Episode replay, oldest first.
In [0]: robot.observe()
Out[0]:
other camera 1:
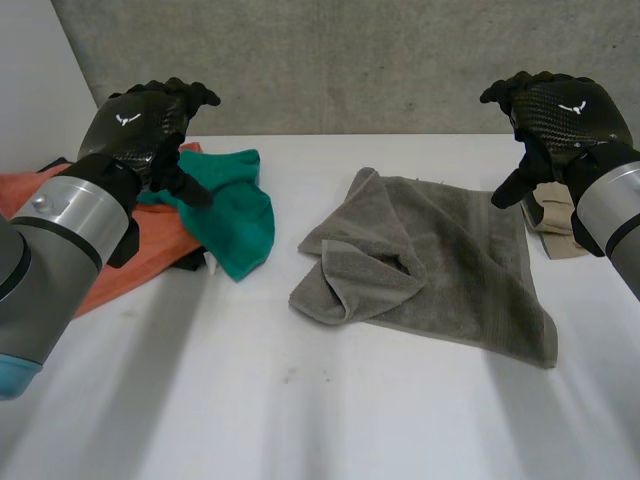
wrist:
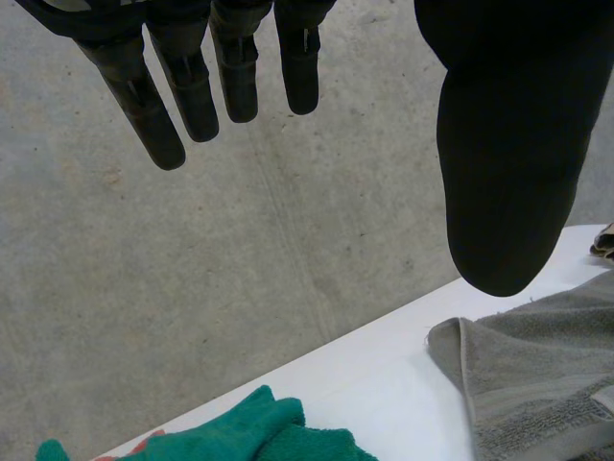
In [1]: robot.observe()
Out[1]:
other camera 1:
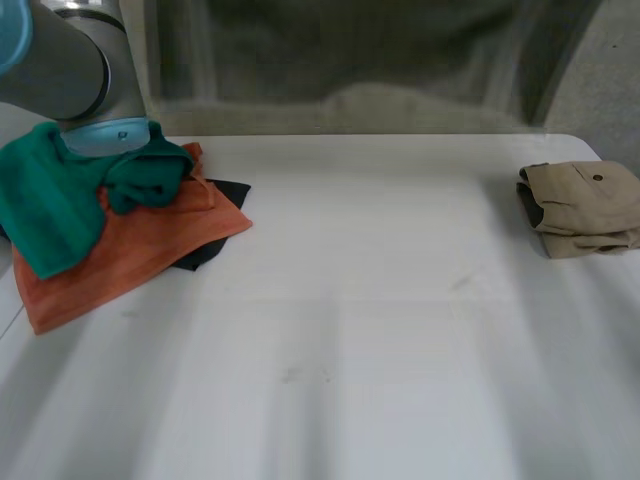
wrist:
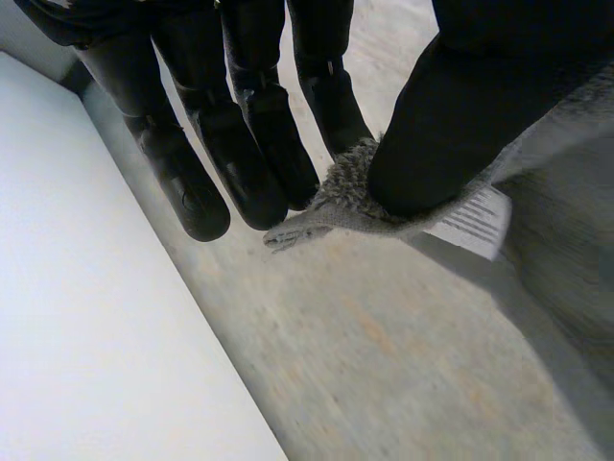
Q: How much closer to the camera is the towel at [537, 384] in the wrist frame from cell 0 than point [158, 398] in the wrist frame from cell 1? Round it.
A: 13 cm.
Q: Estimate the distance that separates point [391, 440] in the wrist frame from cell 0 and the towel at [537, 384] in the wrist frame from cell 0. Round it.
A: 15 cm.
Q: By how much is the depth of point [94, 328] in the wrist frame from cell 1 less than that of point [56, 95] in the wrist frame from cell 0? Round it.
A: 8 cm.
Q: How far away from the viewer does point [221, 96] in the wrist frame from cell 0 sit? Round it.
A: 66 cm.
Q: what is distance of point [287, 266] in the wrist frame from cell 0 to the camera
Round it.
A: 70 cm.
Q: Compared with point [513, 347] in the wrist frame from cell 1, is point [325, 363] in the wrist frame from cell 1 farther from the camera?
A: Yes.
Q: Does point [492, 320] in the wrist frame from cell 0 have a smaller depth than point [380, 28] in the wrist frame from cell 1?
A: Yes.
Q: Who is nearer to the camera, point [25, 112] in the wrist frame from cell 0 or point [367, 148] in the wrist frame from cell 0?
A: Point [25, 112] in the wrist frame from cell 0.
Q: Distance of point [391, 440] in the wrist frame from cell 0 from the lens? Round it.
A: 39 cm.
